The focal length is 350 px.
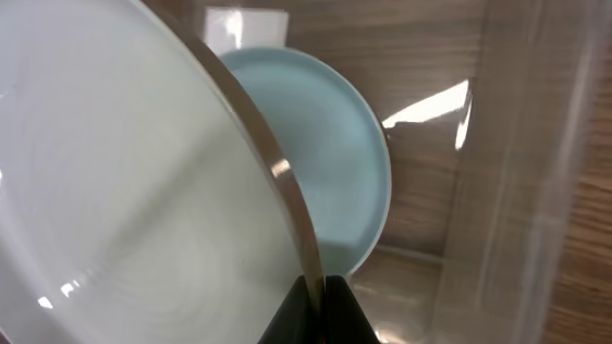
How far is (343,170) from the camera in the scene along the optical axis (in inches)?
9.84

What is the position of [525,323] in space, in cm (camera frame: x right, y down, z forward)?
(15.3, 10.6, 24.1)

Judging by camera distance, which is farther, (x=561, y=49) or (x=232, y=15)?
(x=232, y=15)

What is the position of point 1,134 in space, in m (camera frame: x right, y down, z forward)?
(-0.134, -0.017, 0.157)

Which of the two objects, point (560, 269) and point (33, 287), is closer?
point (33, 287)

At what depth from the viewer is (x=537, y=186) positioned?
0.760 ft

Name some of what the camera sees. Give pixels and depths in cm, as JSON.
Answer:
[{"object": "white label", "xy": [245, 23], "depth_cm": 27.8}]

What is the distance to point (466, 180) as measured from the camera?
24.4cm

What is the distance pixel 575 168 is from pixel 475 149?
0.206 ft

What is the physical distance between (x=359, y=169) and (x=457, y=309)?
0.411 feet

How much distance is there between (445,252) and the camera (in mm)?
252

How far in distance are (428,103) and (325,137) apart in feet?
0.25

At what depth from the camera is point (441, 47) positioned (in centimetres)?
24.1

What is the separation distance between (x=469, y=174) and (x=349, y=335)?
21.2 centimetres

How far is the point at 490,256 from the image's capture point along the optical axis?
0.799ft

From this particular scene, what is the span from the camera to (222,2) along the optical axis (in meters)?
0.28

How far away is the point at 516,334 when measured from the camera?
0.24m
